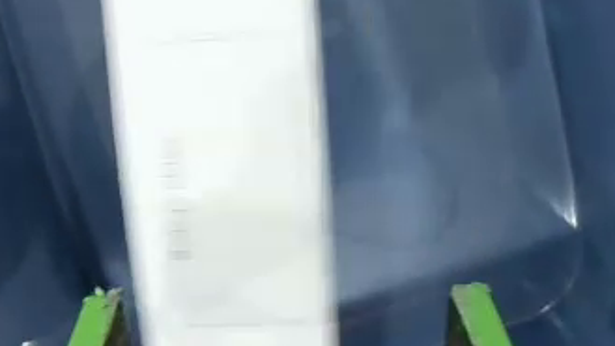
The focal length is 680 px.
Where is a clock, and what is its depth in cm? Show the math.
Location: (221, 156)
Endpoints: (119, 163), (328, 148)
Apparent size = sqrt((328 - 119)^2 + (163 - 148)^2) = 210 px
Physical size ≈ 5.2 cm
Distance from the camera = focal length * physical size / apparent size = 680 * 5.2 / 210 = 16.8 cm
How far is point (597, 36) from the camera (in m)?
0.191
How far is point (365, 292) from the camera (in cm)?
25.3
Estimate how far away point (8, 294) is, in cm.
18.9
